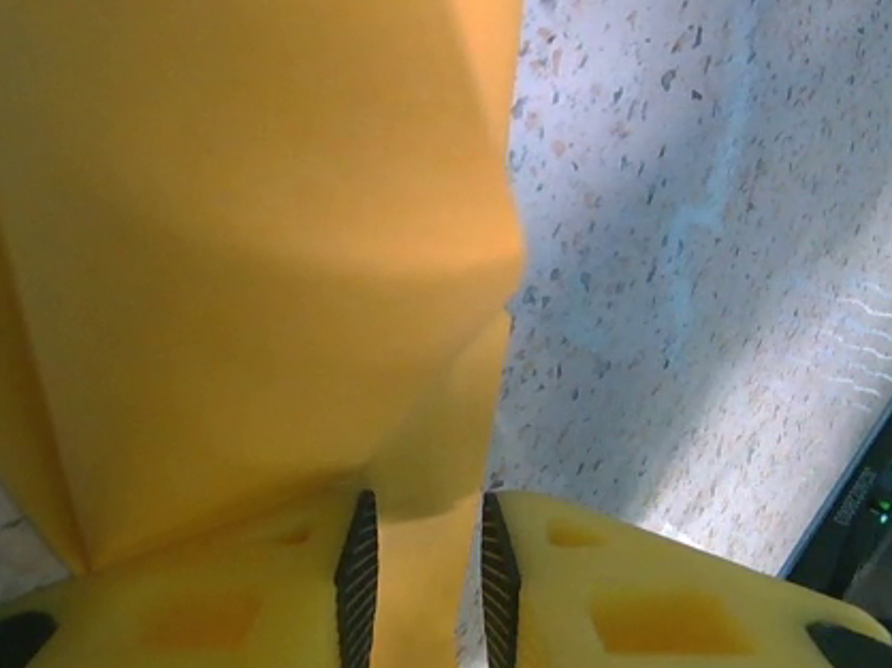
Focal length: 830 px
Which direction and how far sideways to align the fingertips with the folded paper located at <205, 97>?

left: 1.8 centimetres

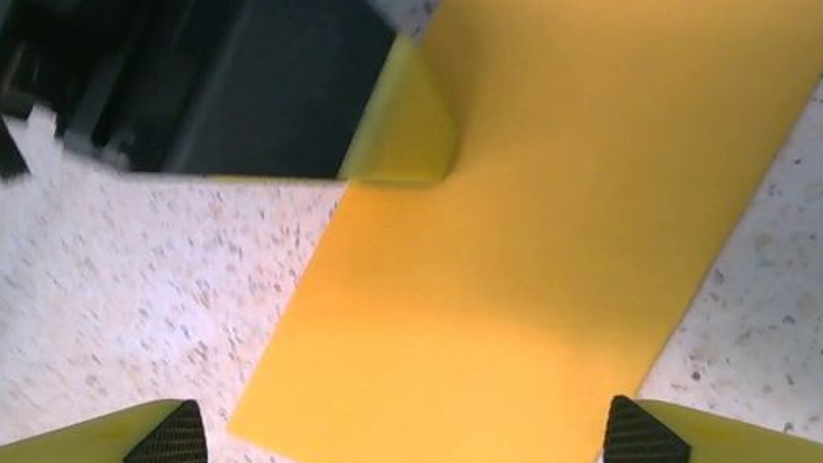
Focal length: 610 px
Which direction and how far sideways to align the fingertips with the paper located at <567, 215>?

right: 4.7 centimetres

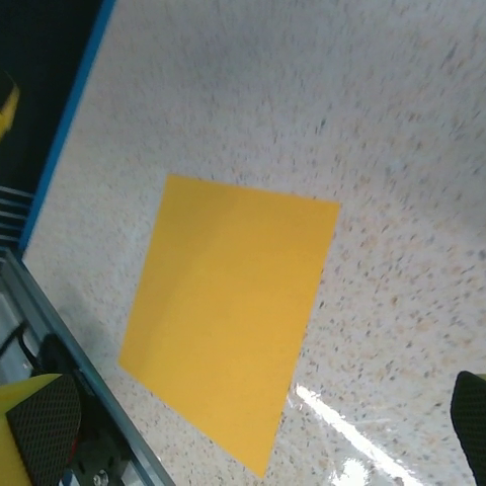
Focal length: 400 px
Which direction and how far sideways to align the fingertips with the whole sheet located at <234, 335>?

left: 2.1 centimetres

